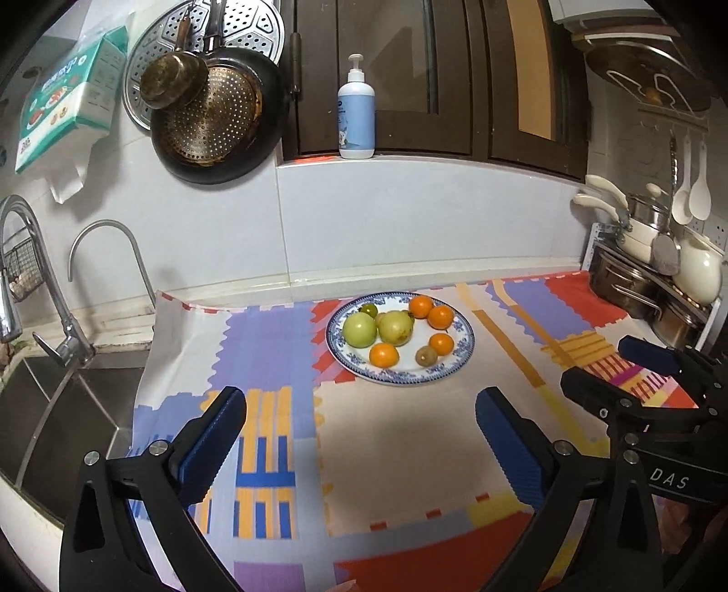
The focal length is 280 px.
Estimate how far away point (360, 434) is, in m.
0.277
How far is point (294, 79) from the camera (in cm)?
34.1
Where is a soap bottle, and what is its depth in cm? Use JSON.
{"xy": [355, 95], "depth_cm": 33.7}
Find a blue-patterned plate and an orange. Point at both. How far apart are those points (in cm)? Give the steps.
Blue-patterned plate: pixel (405, 373), depth ≈ 34.1 cm
Orange: pixel (382, 356), depth ≈ 34.8 cm
Offset in the image plane ≈ 3.5 cm
Depth offset = 34.8 - 34.1 = 0.7 cm
Total distance = √(offset in the image plane² + depth offset²) = √(3.5² + 0.7²) = 3.6 cm
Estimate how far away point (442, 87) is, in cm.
39.0
